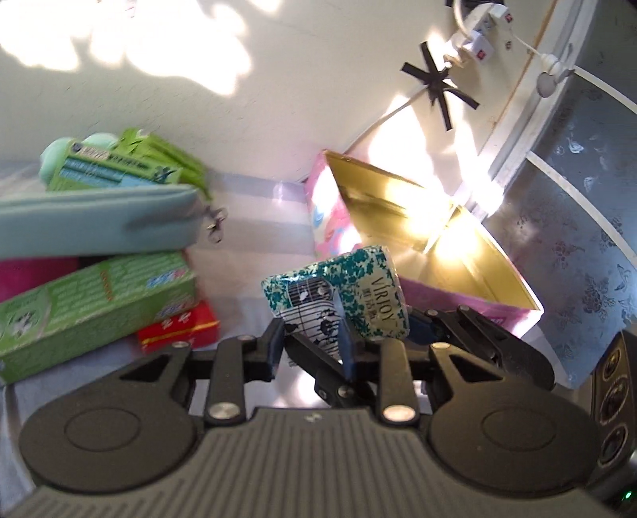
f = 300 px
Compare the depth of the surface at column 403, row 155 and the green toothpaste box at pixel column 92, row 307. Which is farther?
surface at column 403, row 155
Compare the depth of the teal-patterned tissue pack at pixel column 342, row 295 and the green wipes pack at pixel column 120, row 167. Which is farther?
green wipes pack
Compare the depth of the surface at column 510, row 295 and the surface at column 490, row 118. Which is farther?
surface at column 490, row 118
